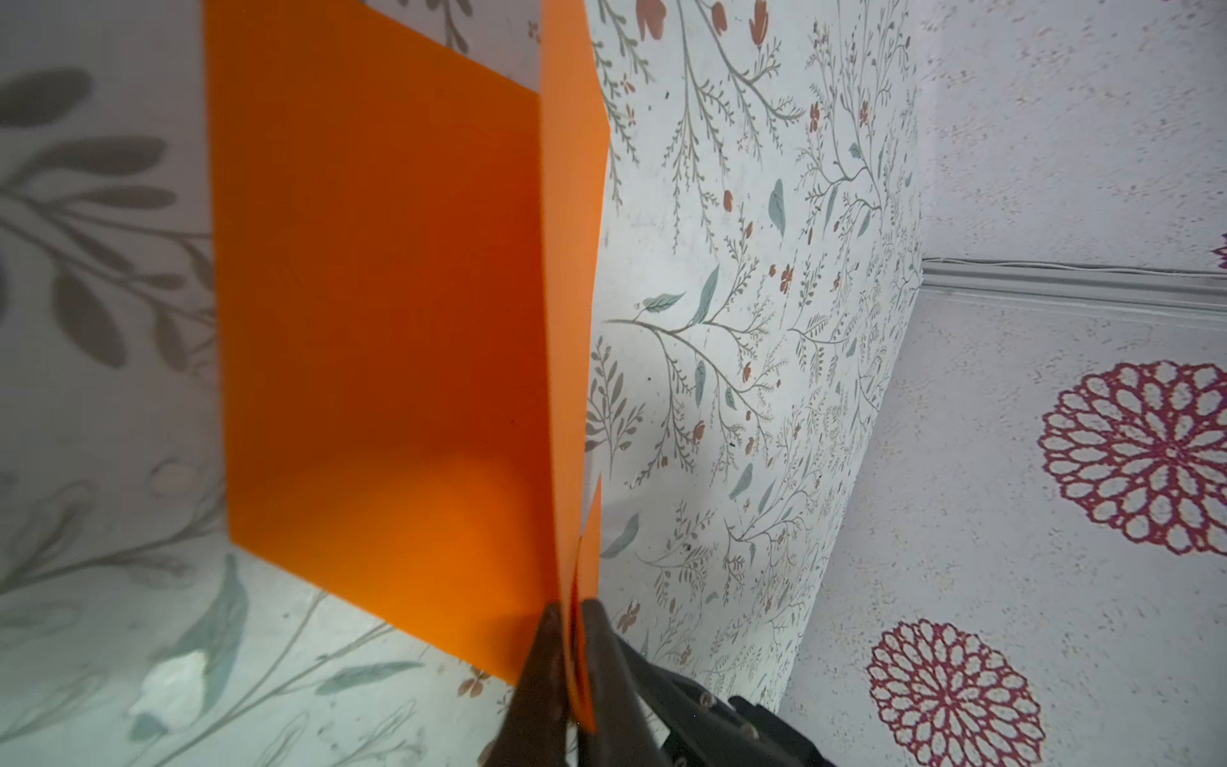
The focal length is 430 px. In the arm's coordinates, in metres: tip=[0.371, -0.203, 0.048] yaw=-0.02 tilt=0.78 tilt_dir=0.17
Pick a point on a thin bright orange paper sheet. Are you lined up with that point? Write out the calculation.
Thin bright orange paper sheet: pixel (342, 381)
Where the gripper would land if lowered vertically: (460, 524)
Error right in the image ≈ -0.024 m
Error up in the image ≈ 0.048 m
Image right, in the arm's axes = (cos(yaw), sin(yaw)) = (cos(-0.02), sin(-0.02)) = (1.000, -0.020)
Image up, in the arm's axes = (-sin(yaw), cos(yaw)) = (0.020, 1.000)
Move = error right · image right + error up · image up = -0.024 · (1.000, -0.020) + 0.048 · (0.020, 1.000) = (-0.023, 0.048) m
Target = tip + move = (0.371, -0.203) + (-0.023, 0.048) = (0.348, -0.155) m
Distance to move = √((-0.023)² + 0.048²) = 0.053 m
Lined up (within 0.02 m)? 0.053 ≥ 0.02, so no
